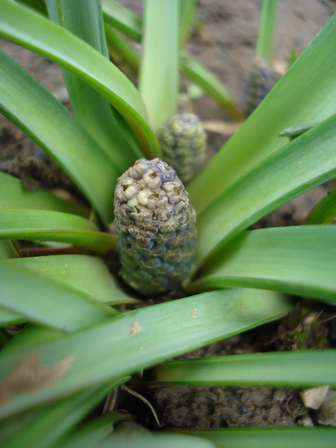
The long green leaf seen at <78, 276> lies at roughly 70mm from the camera.
